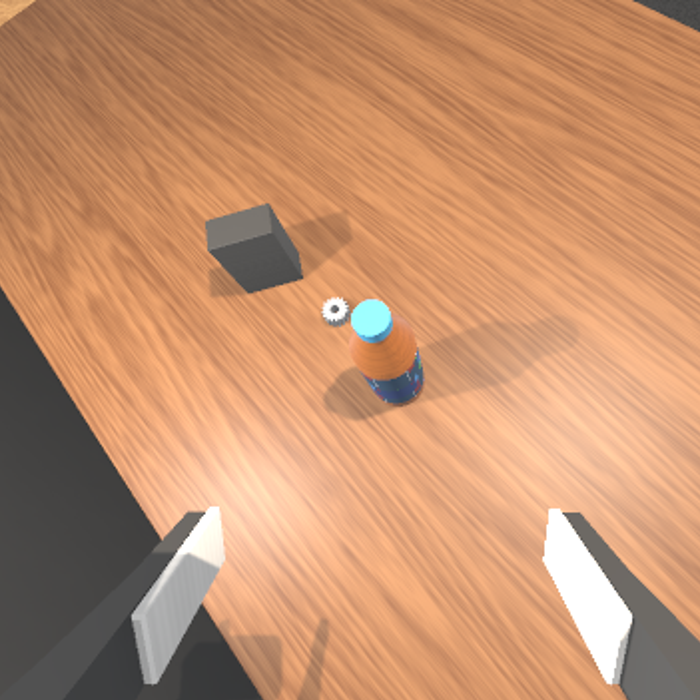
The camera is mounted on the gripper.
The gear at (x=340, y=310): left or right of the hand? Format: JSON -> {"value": "left"}
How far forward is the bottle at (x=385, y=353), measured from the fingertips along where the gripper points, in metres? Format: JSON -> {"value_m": 0.265}
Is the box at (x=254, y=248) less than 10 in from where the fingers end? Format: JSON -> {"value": false}
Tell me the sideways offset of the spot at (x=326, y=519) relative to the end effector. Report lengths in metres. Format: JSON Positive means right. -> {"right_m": -0.065}
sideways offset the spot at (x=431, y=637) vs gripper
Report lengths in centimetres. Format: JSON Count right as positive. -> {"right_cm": 3.9}
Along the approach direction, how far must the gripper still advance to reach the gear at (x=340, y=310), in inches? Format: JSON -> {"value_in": 16.8}
